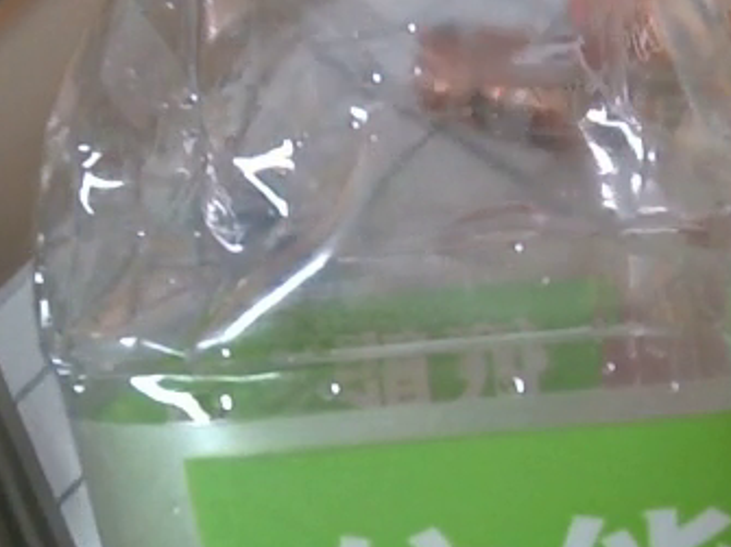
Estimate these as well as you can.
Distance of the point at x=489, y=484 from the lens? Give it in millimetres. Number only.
51
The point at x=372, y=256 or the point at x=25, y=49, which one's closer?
point at x=372, y=256
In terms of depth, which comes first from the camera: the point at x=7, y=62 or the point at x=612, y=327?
point at x=612, y=327
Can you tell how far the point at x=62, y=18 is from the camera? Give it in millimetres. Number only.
658
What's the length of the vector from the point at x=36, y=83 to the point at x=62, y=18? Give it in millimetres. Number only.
50
